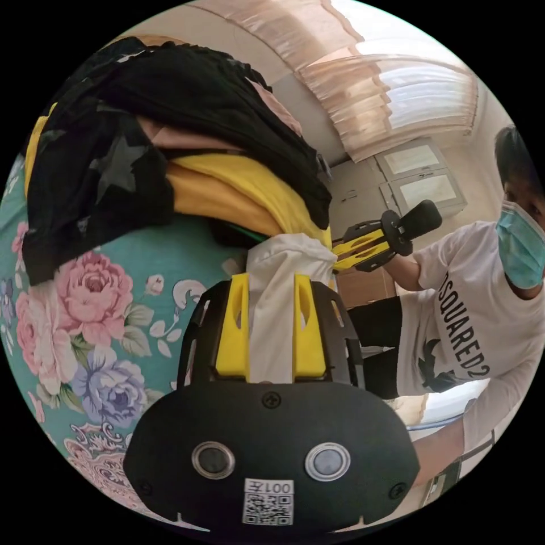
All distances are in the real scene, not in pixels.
The distance separating the point at <156, 176> and the point at <348, 147> is roughly 272.2 centimeters.
The distance separating the point at <217, 361> and the point at <147, 249> is roughly 18.0 centimeters.
The distance separating the point at <369, 289> and the point at <274, 409> is roughly 224.9 centimeters.
Seen from the camera, the point at <369, 289> lies at a depth of 190.3 centimeters.
The point at <274, 409> and the point at <217, 361> differ in depth, and the closer of them is the point at <274, 409>.
